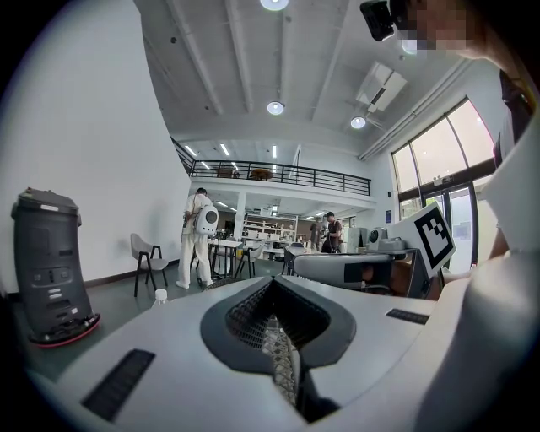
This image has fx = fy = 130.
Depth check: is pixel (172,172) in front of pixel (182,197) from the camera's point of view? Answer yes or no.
Yes.
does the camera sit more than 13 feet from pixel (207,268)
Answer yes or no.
No.
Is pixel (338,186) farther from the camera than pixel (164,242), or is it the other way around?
pixel (338,186)
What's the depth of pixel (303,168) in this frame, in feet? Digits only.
15.6
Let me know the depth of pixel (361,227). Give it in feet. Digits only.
16.7
